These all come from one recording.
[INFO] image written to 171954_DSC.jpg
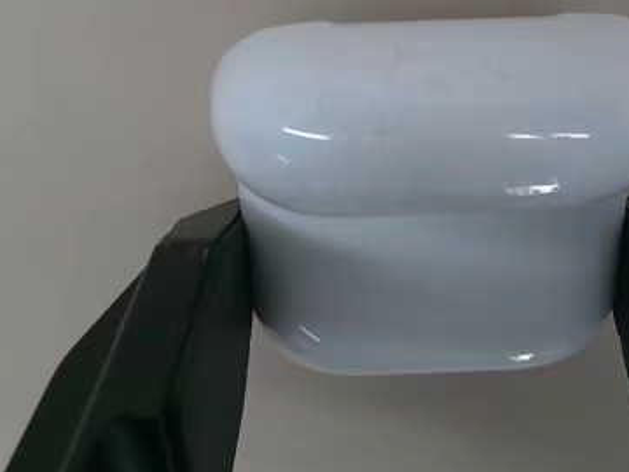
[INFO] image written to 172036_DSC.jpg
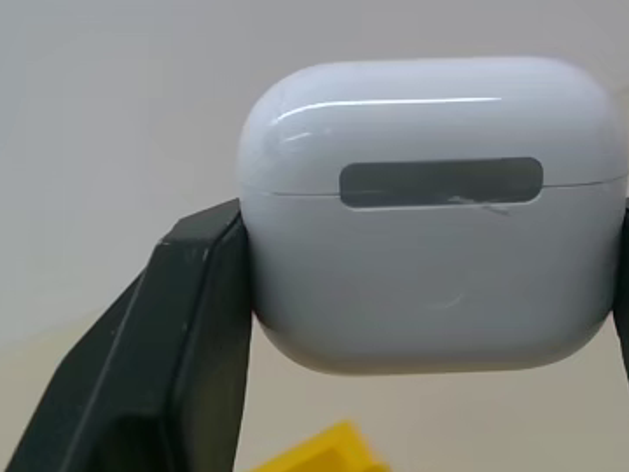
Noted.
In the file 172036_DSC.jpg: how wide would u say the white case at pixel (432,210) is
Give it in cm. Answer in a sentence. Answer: I'd estimate 4.8 cm.
